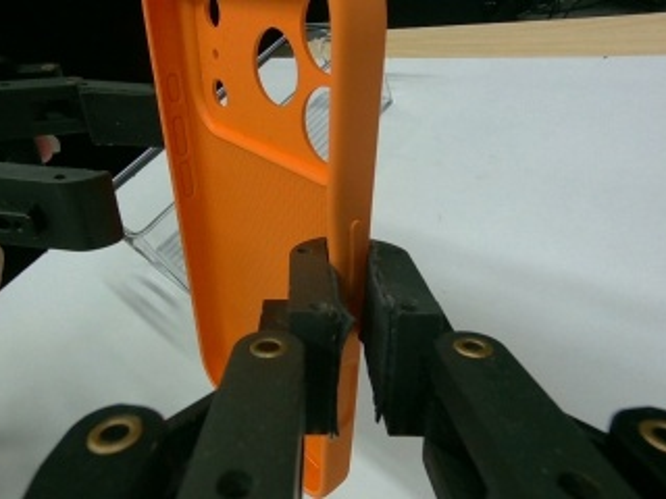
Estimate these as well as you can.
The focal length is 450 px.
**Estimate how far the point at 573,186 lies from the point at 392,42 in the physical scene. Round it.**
34 centimeters

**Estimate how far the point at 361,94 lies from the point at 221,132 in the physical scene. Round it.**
5 centimeters

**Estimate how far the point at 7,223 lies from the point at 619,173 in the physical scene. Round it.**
30 centimeters

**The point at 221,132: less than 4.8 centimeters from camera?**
no

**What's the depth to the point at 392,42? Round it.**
54 centimeters

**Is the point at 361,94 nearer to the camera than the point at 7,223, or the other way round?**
the point at 361,94

